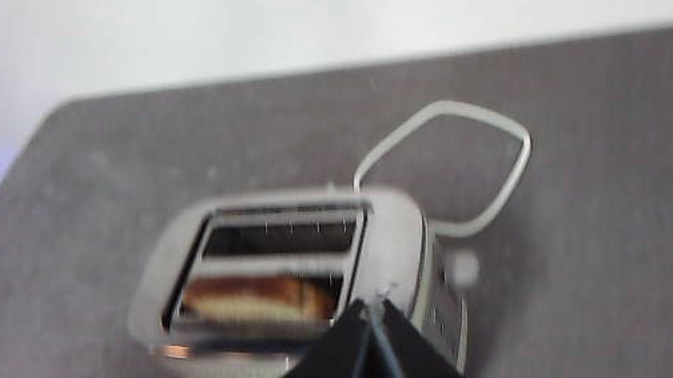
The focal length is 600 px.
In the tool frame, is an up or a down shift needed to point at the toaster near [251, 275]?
down
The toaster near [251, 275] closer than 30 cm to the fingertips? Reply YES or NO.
NO.
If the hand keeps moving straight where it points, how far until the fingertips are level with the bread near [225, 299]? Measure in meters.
0.299
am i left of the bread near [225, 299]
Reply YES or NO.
NO.
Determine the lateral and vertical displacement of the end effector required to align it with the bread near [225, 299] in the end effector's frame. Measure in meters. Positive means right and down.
(-0.123, 0.177)
